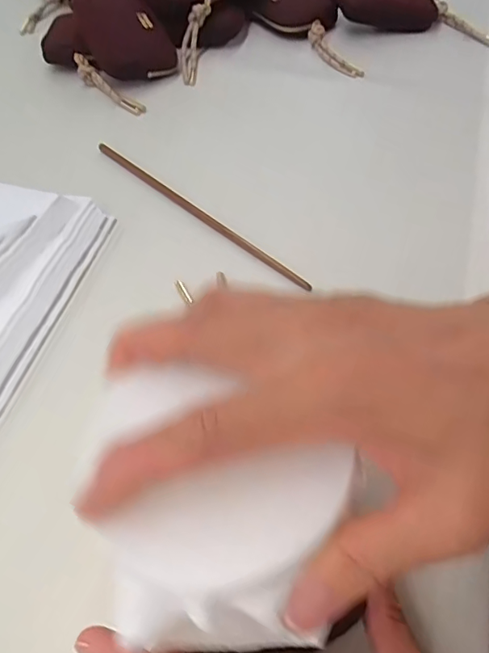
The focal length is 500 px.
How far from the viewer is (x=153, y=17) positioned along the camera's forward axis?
54.8 cm

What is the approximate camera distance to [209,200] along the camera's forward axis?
24.58 inches

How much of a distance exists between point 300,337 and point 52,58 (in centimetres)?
53.7

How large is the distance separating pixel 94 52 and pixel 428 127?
1.195 ft

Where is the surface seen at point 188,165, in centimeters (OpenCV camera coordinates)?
(-6.7, -19.1, 59.3)

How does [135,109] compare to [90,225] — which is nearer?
[90,225]

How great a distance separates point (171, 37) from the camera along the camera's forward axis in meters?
0.56

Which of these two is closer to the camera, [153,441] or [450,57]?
[153,441]

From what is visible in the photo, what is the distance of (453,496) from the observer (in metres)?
0.14

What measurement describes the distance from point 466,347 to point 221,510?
0.09m

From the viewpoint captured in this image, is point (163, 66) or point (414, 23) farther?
point (414, 23)

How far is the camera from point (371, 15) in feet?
1.91

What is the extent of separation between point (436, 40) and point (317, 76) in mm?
163

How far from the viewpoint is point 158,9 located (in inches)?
21.76

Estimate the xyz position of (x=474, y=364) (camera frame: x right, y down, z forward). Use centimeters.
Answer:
(7.0, 1.2, 15.2)

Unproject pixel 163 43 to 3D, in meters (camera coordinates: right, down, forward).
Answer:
(-0.087, -0.304, 0.537)

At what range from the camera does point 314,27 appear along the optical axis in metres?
0.57

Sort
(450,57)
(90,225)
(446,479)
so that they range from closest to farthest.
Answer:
1. (446,479)
2. (90,225)
3. (450,57)

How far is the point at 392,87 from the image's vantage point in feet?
1.73

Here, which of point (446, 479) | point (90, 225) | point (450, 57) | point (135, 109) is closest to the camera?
point (446, 479)

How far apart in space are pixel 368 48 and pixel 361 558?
0.59 metres

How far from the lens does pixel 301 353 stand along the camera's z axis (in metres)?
0.16

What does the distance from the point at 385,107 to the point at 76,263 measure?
375 millimetres
